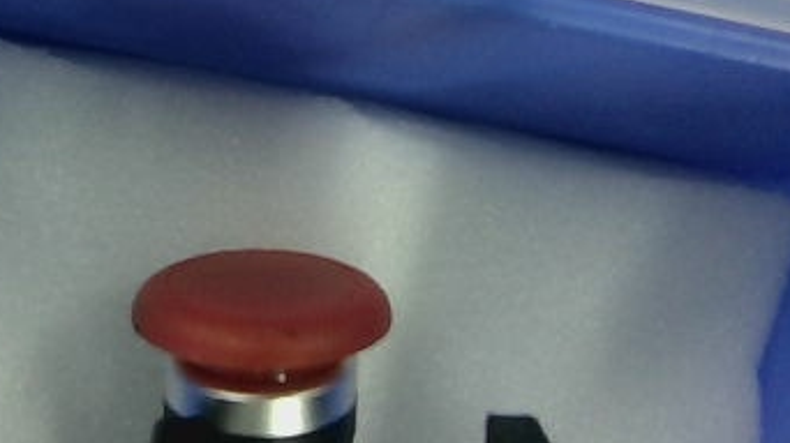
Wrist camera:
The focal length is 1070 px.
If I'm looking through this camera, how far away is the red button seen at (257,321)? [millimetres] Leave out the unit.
150
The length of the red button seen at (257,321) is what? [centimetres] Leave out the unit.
3.7
